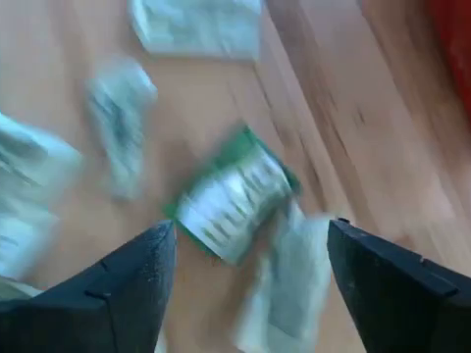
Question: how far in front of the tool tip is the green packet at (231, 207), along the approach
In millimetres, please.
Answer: 18 millimetres.

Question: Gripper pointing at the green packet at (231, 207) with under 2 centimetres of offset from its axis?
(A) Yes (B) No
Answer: (A)

